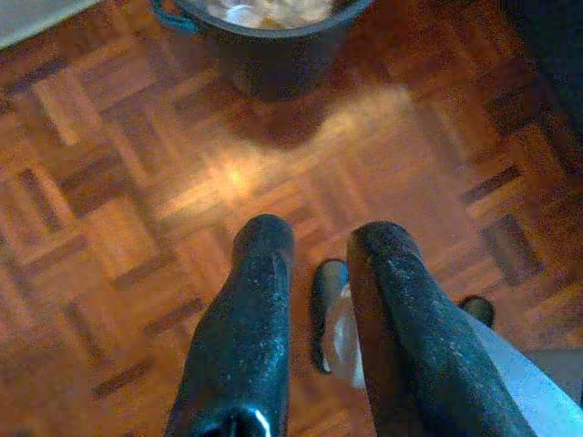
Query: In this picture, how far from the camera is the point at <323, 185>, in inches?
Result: 25.1 inches
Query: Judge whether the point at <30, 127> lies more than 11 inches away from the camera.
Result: yes
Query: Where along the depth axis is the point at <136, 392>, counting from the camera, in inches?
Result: 25.0 inches
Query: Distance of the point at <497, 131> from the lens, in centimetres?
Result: 63.6 centimetres
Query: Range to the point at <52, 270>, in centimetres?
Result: 64.4 centimetres
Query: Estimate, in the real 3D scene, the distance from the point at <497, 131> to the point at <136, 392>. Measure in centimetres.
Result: 77.1 centimetres
